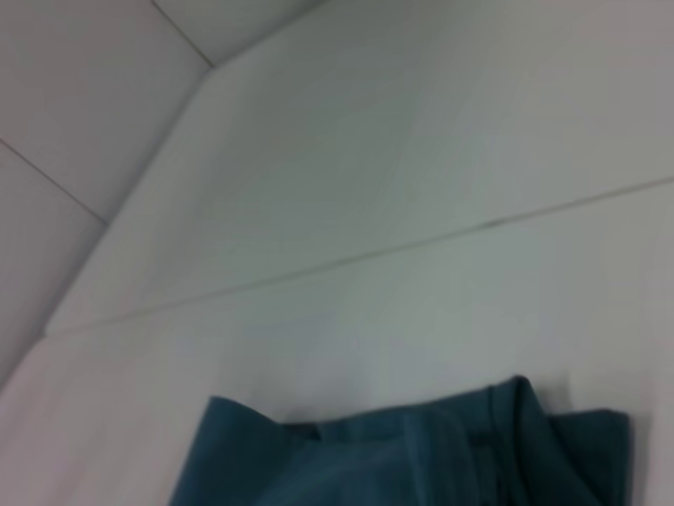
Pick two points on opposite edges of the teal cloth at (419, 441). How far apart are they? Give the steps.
Real size: about 23.7 cm
Edge pixels: (194, 441), (628, 441)
Size in pixels = 628 - 194 = 434 px
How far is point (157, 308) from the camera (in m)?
0.693
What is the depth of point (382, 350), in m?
0.425
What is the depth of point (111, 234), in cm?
97.0
